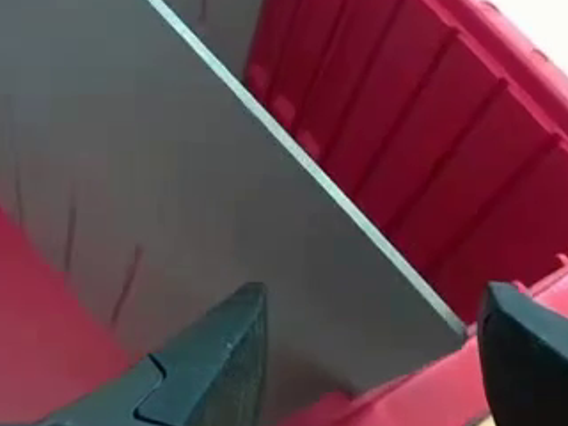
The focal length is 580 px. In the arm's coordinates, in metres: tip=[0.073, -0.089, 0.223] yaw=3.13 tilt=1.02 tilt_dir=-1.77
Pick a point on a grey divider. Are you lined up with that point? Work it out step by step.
Grey divider: pixel (110, 70)
Spot straight below the gripper: (317, 389)
Error right in the picture ≈ -0.065 m
Error up in the picture ≈ 0.071 m
Picture right, in the arm's axes = (cos(yaw), sin(yaw)) = (cos(3.13), sin(3.13)) = (-1.000, 0.012)
Picture up, in the arm's axes = (-sin(yaw), cos(yaw)) = (-0.012, -1.000)
Move = error right * picture right + error up * picture up = -0.065 * (-1.000, 0.012) + 0.071 * (-0.012, -1.000) = (0.064, -0.072) m
New position = tip + move = (0.073, -0.089) + (0.064, -0.072) = (0.137, -0.161) m
Length of the move = sqrt(0.064^2 + (-0.072)^2) = 0.096 m
Lined up (within 0.02 m)? 0.096 >= 0.02, so no
